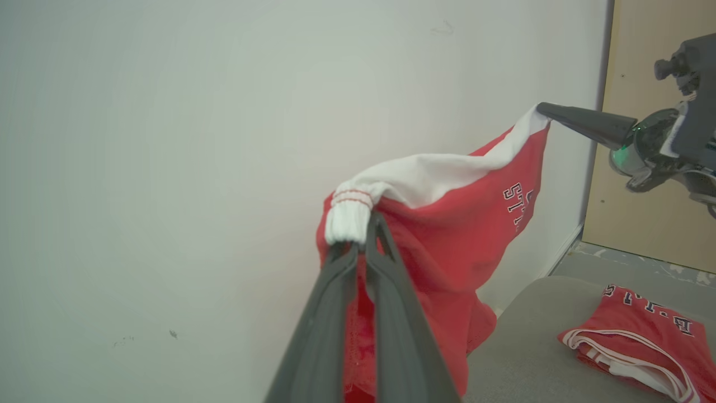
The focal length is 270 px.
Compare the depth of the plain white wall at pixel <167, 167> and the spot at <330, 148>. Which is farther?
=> The spot at <330, 148>.
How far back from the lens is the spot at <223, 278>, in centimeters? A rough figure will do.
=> 29 centimeters.
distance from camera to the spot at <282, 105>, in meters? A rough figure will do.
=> 0.29 meters.
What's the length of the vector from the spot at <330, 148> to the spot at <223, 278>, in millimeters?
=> 194 millimeters.
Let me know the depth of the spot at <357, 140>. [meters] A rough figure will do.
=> 0.37 meters.
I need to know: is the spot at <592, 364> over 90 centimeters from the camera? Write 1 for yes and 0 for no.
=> 0
